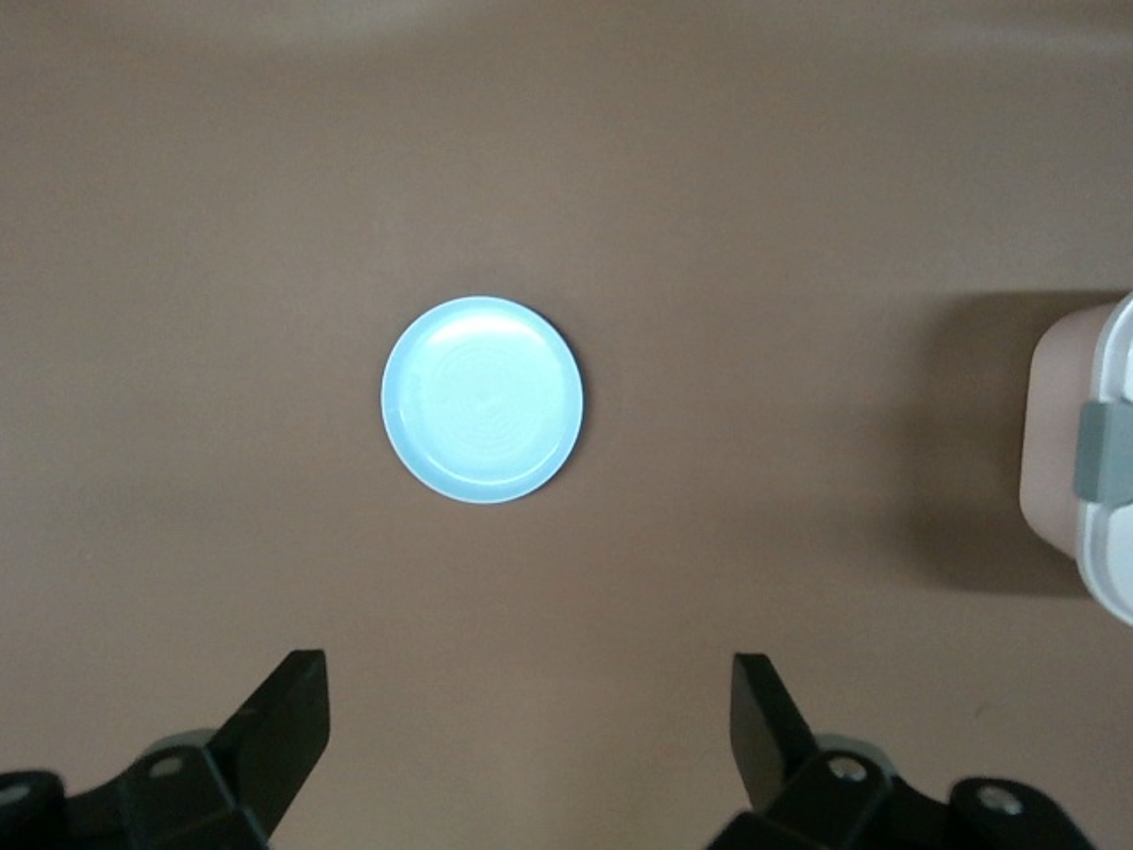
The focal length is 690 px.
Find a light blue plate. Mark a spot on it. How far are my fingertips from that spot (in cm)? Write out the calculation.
Where the fingertips would meet: at (529, 692), depth ≈ 16.4 cm
Light blue plate: at (482, 385), depth ≈ 62.8 cm
Forward = object depth - fingertip depth = 62.8 - 16.4 = 46.4 cm
Right of the fingertips ≈ -7.2 cm
Down from the fingertips ≈ -10.6 cm
Distance = sqrt(forward^2 + right^2 + down^2) = sqrt(46.4^2 + (-7.2)^2 + (-10.6)^2) = 48.1 cm
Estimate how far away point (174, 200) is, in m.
0.65
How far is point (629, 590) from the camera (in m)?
0.64
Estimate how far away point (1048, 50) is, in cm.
53.8
